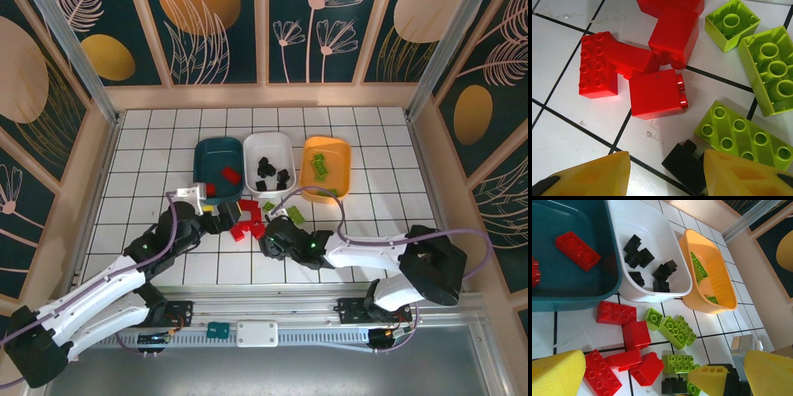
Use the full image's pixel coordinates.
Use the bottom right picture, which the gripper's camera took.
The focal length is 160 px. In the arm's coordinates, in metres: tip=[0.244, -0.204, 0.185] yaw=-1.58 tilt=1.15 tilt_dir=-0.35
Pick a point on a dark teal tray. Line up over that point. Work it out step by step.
Dark teal tray: pixel (556, 277)
Going straight down, the gripper lands at: (588, 381)
Offset right in the picture ≈ -0.077 m
Offset up in the picture ≈ 0.139 m
Picture right, in the arm's axes = (cos(yaw), sin(yaw)) = (cos(-1.58), sin(-1.58)) = (-0.009, -1.000)
Picture up, in the arm's axes = (-sin(yaw), cos(yaw)) = (1.000, -0.009)
Move = offset right × picture right + offset up × picture up = -0.077 × (-0.009, -1.000) + 0.139 × (1.000, -0.009) = (0.140, 0.076) m
Target = tip + move = (0.244, -0.204) + (0.140, 0.076) = (0.384, -0.128) m
Distance to move = √(0.140² + 0.076²) = 0.159 m
Already lined up (within 0.02 m)? 0.159 ≥ 0.02, so no
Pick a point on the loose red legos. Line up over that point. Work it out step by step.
Loose red legos: pixel (615, 312)
Going straight down, the gripper lands at: (588, 381)
Offset right in the picture ≈ 0.019 m
Offset up in the picture ≈ 0.101 m
Picture right, in the arm's axes = (cos(yaw), sin(yaw)) = (cos(-1.58), sin(-1.58)) = (-0.009, -1.000)
Picture up, in the arm's axes = (-sin(yaw), cos(yaw)) = (1.000, -0.009)
Move = offset right × picture right + offset up × picture up = 0.019 × (-0.009, -1.000) + 0.101 × (1.000, -0.009) = (0.101, -0.020) m
Target = tip + move = (0.244, -0.204) + (0.101, -0.020) = (0.345, -0.224) m
Distance to move = √(0.101² + (-0.020)²) = 0.103 m
Already lined up (within 0.02 m)? 0.103 ≥ 0.02, so no
